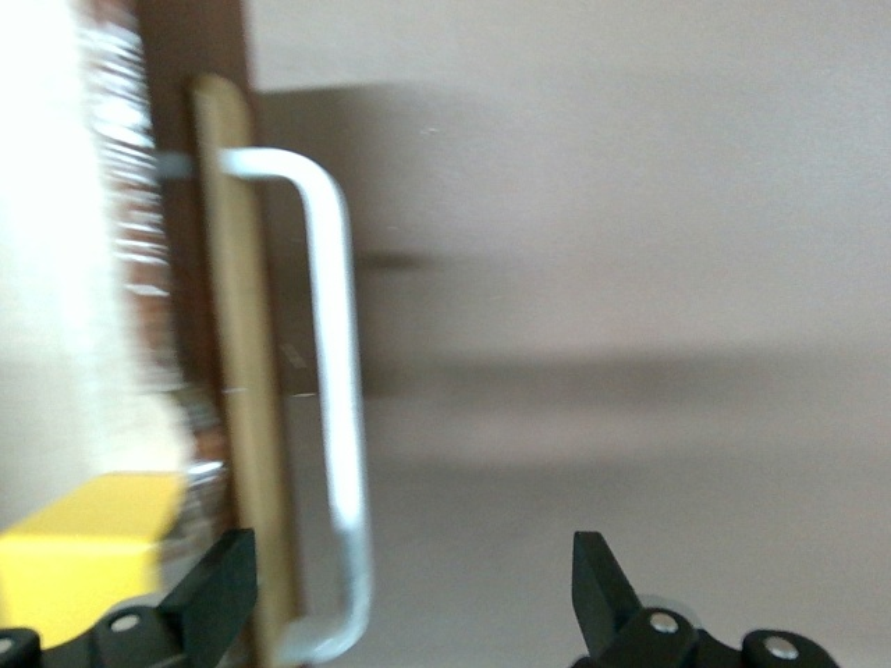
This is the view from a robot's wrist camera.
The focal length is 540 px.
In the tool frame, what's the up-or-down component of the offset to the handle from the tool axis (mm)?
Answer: Should be 41mm down.
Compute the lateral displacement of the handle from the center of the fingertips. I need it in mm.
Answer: Probably 36mm to the left.
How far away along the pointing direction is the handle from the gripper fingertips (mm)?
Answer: About 14mm.
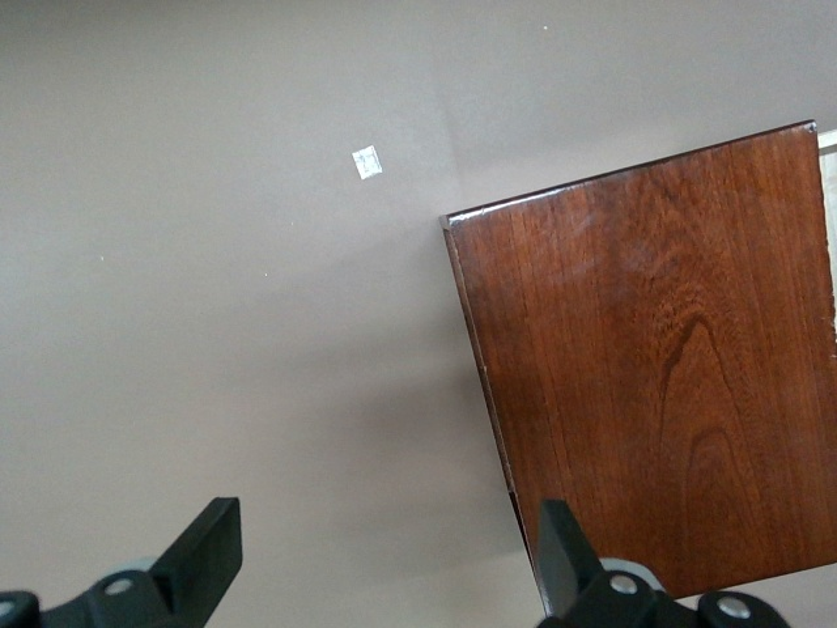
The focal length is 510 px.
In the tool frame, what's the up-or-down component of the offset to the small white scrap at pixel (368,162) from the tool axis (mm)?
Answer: Should be 193mm up.
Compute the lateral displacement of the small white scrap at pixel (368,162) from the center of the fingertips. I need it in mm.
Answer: Probably 47mm to the left.
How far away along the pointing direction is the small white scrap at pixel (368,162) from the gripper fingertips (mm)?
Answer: About 383mm.
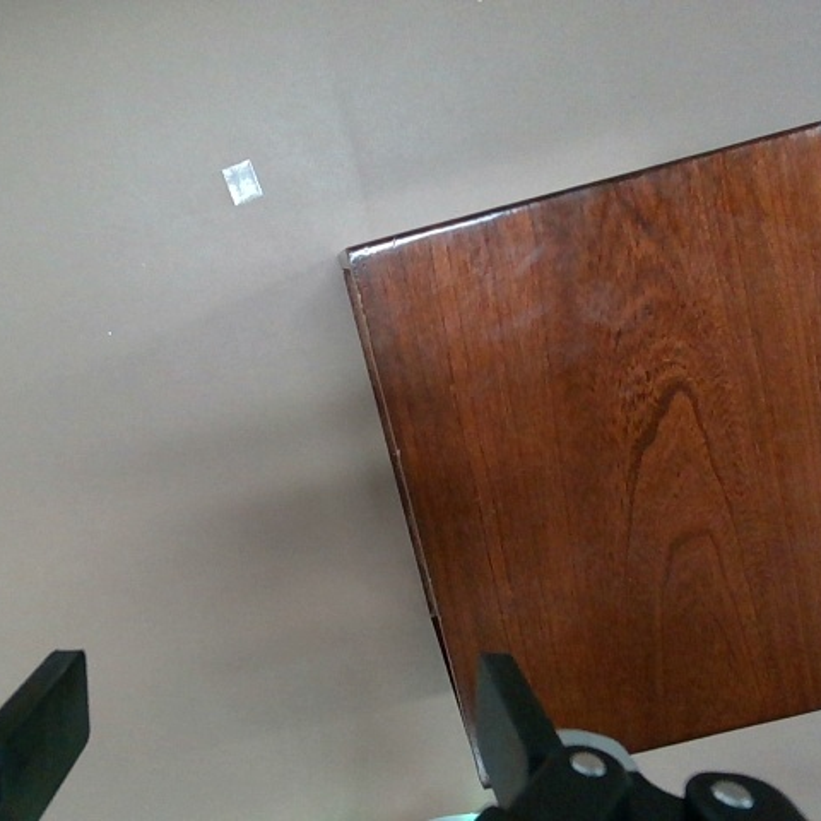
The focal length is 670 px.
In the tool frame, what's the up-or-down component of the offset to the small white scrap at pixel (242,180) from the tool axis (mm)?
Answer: Should be 217mm up.
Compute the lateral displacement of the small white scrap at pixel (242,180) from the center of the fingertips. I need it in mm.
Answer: Probably 56mm to the left.
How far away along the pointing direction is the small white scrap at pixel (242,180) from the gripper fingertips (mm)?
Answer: About 375mm.
